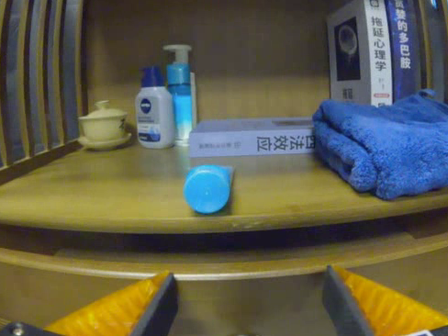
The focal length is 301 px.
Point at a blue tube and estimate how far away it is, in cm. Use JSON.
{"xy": [208, 189], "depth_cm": 19.9}
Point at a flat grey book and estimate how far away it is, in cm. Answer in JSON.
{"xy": [253, 137], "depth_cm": 38.1}
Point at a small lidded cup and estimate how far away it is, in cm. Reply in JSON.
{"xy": [103, 123], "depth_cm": 42.9}
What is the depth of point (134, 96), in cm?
51.2
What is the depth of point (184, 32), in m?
0.49
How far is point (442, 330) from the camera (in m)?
0.07
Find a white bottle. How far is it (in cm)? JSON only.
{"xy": [154, 111], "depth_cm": 42.8}
